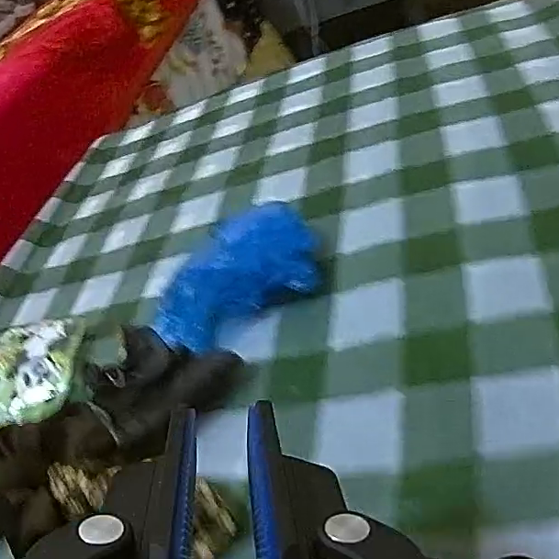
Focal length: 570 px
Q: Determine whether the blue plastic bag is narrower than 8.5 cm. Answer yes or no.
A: Yes
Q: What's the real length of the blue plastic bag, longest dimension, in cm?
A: 8.9 cm
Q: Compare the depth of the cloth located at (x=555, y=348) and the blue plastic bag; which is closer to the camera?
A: The cloth
